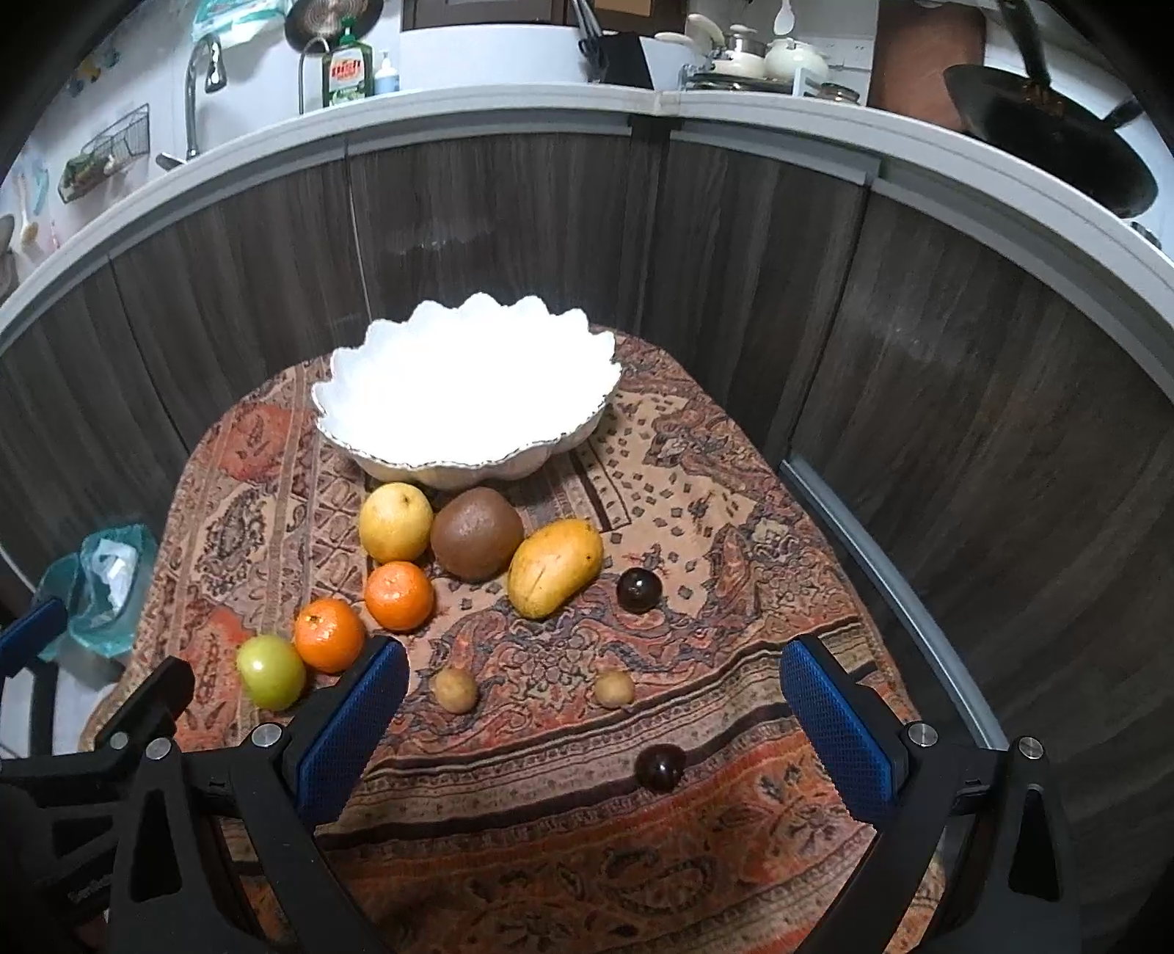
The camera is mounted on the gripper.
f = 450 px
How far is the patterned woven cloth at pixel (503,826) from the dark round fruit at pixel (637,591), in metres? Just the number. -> 0.166
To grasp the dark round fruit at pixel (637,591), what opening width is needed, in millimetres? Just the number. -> 29
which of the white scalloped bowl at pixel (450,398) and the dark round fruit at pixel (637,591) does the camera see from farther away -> white scalloped bowl
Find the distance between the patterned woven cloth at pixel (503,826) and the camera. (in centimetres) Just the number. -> 19.3
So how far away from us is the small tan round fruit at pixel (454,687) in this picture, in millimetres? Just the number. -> 230
